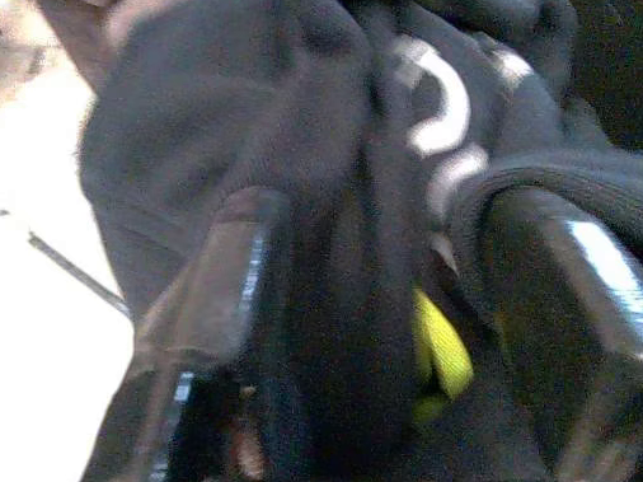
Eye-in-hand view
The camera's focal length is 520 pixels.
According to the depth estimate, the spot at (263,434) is 7 centimetres from the camera.
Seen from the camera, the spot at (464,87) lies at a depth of 14 centimetres.
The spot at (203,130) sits 13 centimetres from the camera.
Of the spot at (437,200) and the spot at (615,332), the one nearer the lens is the spot at (615,332).
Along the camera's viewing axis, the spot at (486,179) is 9 centimetres out.
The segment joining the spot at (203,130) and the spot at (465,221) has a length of 7 centimetres.
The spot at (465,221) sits 10 centimetres from the camera.
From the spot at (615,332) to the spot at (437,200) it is 6 centimetres.
